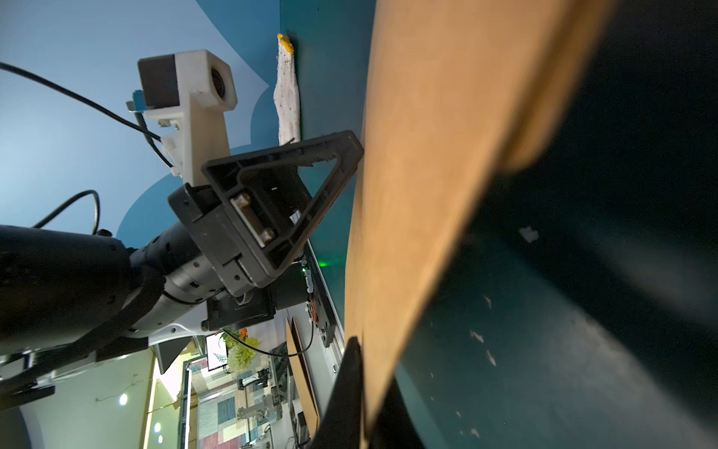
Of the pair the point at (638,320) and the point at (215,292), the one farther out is the point at (215,292).
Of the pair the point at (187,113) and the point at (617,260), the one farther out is the point at (187,113).
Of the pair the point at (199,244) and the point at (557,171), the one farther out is the point at (199,244).
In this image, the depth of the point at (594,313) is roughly 8.2 cm.
